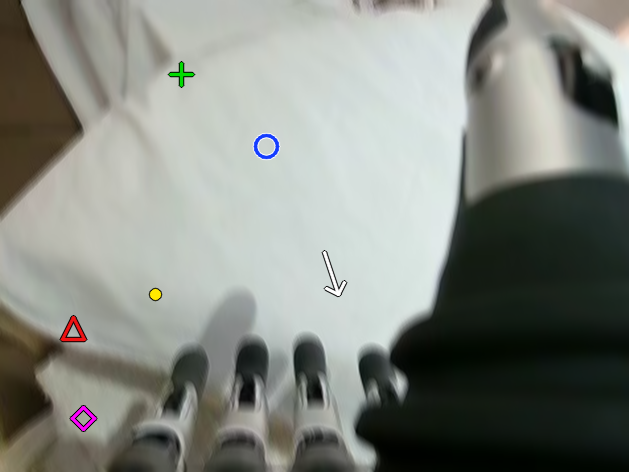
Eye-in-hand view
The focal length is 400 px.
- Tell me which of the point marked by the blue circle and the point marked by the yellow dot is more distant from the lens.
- the point marked by the blue circle
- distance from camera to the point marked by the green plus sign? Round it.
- around 24 cm
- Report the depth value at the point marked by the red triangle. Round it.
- around 19 cm
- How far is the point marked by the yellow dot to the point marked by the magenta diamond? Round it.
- around 11 cm
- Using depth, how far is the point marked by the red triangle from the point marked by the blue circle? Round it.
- around 14 cm
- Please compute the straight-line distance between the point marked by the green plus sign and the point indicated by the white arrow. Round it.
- around 17 cm
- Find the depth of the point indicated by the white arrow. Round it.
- around 19 cm
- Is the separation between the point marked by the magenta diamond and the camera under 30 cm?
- yes
